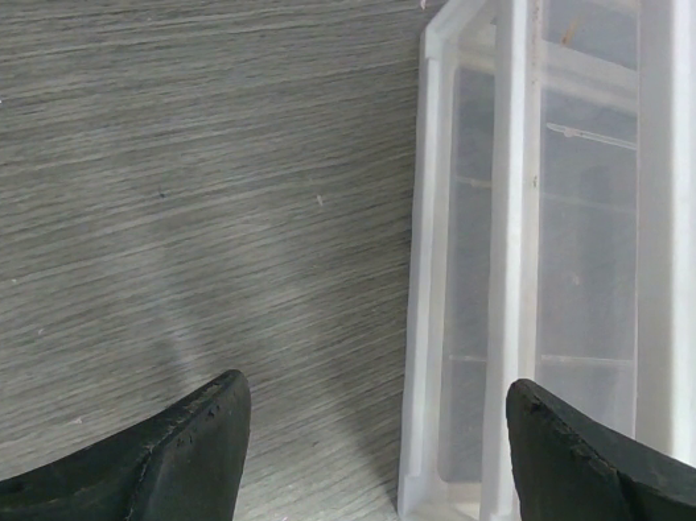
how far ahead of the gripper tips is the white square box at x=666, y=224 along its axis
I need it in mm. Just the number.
18
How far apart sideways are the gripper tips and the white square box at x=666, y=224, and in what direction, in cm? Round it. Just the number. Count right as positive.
7
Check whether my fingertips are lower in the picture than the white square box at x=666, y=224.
yes
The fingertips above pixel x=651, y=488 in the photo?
yes
